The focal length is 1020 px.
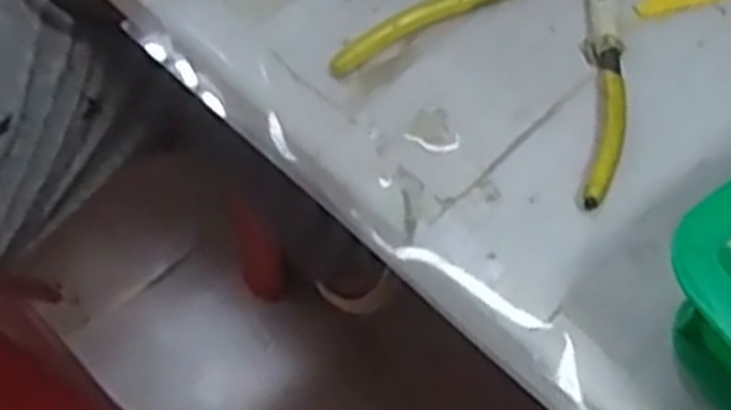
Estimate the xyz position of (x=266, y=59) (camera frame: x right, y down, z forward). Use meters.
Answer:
(-0.044, -0.065, 0.469)

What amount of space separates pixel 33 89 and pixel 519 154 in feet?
1.11

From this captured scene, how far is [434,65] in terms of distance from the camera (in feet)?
1.45

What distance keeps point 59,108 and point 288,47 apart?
0.23 m

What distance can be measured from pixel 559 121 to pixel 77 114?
1.198ft

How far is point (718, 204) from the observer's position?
30.4cm

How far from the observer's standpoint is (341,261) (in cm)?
93.8

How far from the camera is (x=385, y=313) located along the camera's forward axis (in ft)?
4.02

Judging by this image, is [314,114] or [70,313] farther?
[70,313]

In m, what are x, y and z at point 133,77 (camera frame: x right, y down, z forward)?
(-0.143, -0.081, 0.675)

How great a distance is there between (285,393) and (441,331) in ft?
0.64

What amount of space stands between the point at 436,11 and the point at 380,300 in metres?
0.56

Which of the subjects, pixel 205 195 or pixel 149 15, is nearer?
pixel 149 15

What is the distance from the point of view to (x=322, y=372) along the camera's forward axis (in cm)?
124.1

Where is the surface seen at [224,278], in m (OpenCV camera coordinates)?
(-0.160, 0.084, 1.259)

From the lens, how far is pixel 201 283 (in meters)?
1.26

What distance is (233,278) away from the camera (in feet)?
4.13

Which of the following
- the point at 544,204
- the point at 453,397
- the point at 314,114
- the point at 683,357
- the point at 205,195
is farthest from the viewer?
the point at 453,397

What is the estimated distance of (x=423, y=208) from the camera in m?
0.41

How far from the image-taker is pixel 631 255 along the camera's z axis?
388 millimetres

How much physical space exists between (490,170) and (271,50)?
0.396 feet

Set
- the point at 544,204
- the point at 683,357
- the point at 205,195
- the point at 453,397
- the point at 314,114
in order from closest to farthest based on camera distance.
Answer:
the point at 683,357
the point at 544,204
the point at 314,114
the point at 205,195
the point at 453,397

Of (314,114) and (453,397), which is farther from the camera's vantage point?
(453,397)
